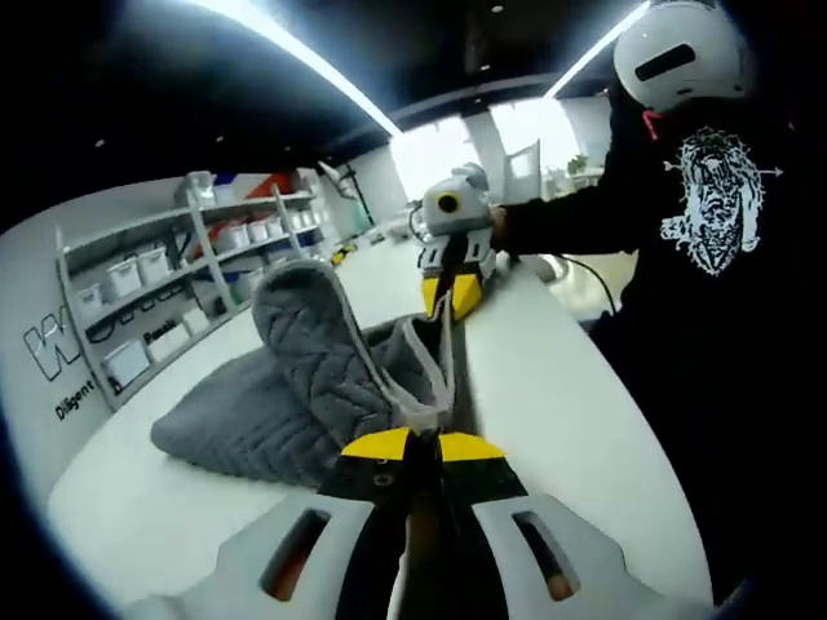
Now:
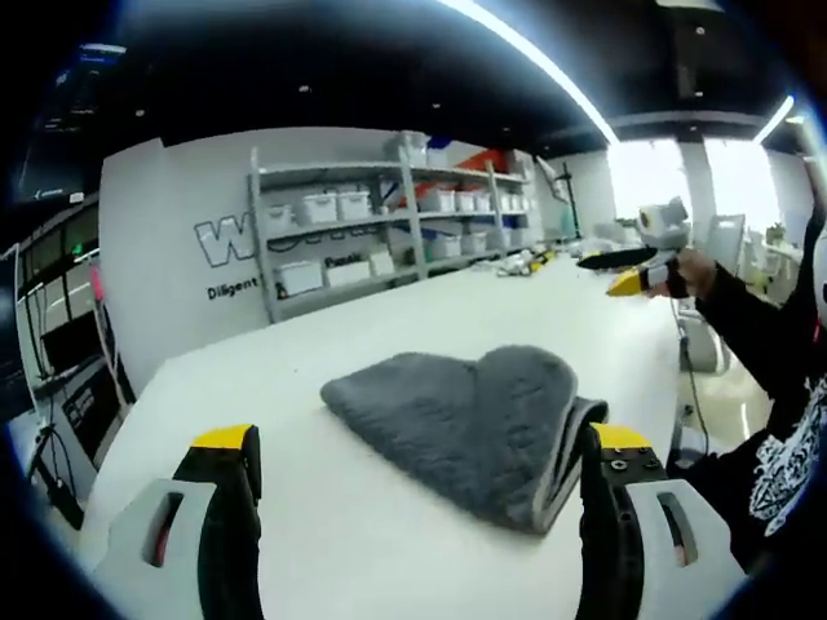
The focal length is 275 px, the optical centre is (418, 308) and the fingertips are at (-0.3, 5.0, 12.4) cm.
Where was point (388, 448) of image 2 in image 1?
[226, 457]
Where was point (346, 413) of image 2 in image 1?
[179, 447]
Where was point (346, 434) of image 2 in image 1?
[194, 472]
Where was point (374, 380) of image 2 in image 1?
[195, 401]
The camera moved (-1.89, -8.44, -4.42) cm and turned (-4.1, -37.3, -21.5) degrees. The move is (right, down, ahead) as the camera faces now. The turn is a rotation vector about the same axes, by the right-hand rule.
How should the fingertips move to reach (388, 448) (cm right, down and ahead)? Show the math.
Match in image 1: (226, 457)
Lens distortion: too large to triangulate
Depth ≈ 25.2 cm
Right of the camera ≈ -3.0 cm
Down from the camera ≈ 14.2 cm
From the fingertips = (right, down, depth) - fingertips = (-3.0, 14.2, 25.2) - (-0.3, 5.0, 12.4) = (-2.7, 9.2, 12.8) cm
Is that point where the fingertips would close? no
